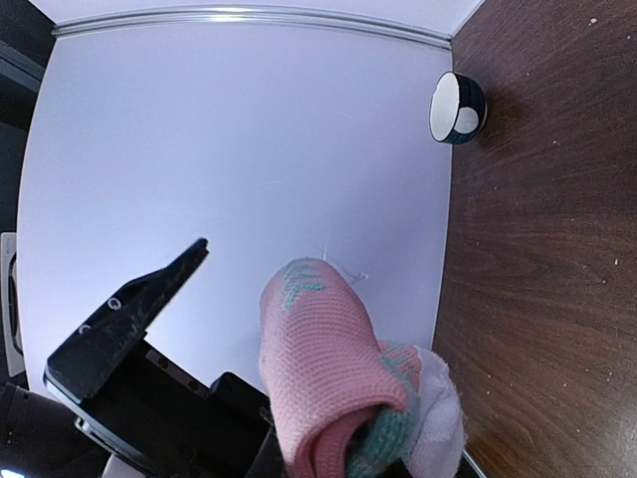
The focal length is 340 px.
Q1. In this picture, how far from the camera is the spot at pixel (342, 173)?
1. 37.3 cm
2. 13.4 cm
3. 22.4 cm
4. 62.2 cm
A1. 4

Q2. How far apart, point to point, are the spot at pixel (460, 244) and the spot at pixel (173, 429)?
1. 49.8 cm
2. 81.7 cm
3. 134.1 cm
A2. 1

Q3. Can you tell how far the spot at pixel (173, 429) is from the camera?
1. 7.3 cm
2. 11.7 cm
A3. 2

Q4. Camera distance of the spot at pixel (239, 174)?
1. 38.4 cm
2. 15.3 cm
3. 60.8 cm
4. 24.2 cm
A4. 3

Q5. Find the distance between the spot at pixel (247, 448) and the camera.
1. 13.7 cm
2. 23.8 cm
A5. 1

